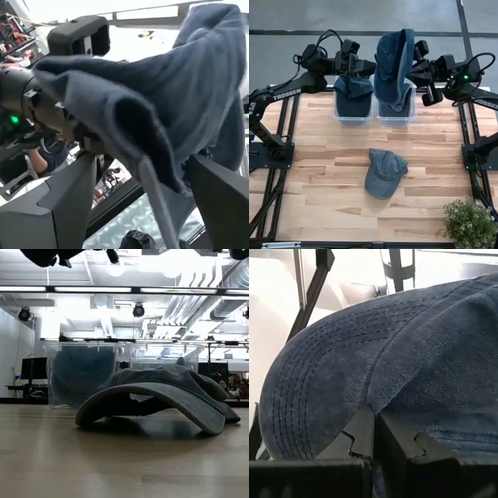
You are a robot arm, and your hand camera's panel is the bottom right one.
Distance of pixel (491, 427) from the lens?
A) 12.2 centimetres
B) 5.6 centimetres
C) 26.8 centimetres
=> A
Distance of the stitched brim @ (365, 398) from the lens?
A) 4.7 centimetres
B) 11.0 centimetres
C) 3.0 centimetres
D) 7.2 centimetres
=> B
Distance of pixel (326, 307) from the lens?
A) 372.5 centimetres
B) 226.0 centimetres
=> A
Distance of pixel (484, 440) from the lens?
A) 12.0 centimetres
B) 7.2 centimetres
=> A
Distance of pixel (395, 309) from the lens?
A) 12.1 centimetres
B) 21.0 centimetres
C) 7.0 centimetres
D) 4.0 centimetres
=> A
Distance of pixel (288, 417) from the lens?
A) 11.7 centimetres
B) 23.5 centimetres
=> A
